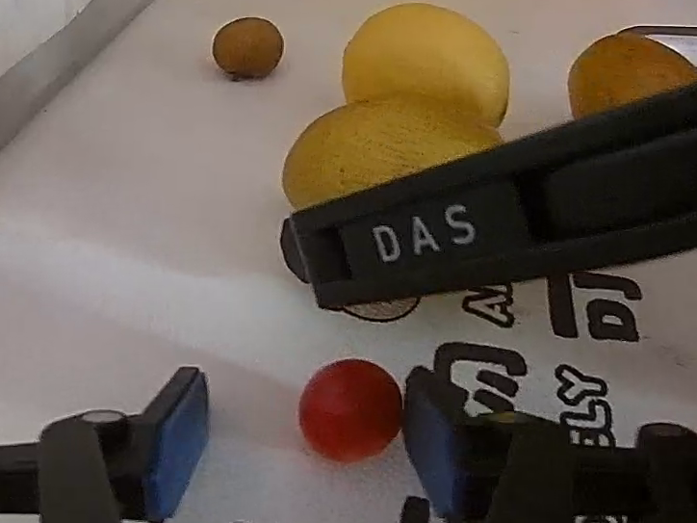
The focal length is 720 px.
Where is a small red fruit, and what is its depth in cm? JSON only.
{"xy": [350, 408], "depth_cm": 14.9}
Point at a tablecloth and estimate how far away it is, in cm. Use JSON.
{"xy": [105, 173], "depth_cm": 23.5}
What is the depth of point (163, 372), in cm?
17.6
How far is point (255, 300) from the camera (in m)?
0.199
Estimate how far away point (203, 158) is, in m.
0.249
